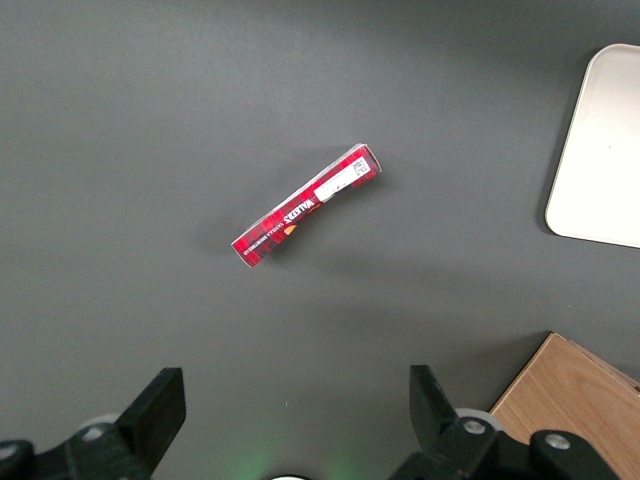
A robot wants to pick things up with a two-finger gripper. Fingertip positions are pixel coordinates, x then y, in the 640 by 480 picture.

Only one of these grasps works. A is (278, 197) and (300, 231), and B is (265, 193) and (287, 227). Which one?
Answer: A

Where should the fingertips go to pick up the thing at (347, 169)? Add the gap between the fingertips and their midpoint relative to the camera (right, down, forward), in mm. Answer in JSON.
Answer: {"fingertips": [[290, 185], [314, 217]], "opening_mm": 51, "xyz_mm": [-26, -57, 504]}

